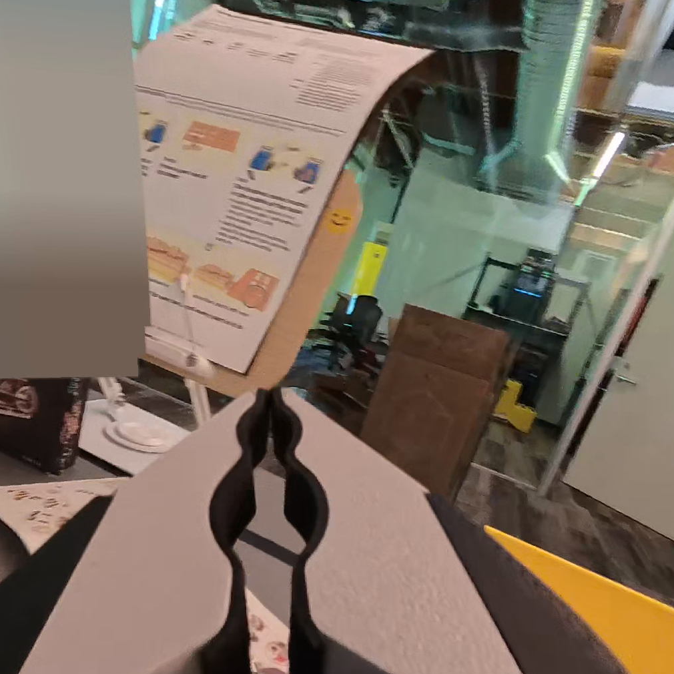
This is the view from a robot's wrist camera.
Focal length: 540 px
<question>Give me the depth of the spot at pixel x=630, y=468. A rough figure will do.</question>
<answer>Estimated at 406 cm.</answer>
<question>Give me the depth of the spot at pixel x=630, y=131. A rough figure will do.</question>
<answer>Estimated at 448 cm.</answer>
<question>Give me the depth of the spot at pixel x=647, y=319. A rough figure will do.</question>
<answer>Estimated at 417 cm.</answer>
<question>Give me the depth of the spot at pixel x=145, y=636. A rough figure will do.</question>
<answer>Estimated at 6 cm.</answer>
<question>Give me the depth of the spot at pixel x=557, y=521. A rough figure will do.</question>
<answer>Estimated at 335 cm.</answer>
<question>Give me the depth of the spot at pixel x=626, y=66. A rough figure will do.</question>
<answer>Estimated at 333 cm.</answer>
